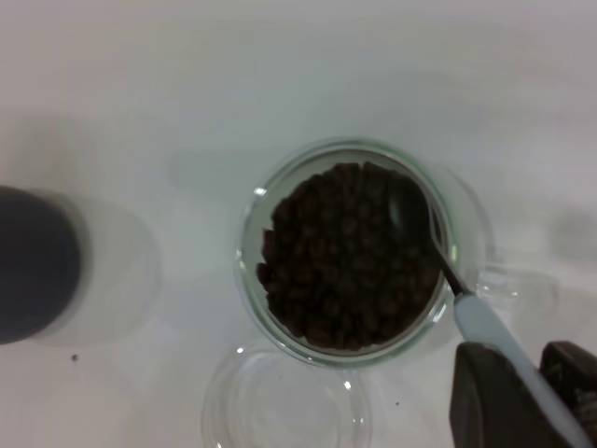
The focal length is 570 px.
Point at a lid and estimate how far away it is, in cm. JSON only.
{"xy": [268, 400], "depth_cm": 30.0}
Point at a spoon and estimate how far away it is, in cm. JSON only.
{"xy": [411, 214], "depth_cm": 21.3}
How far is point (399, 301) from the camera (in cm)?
21.2
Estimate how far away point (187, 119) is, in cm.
33.1
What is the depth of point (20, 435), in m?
0.35
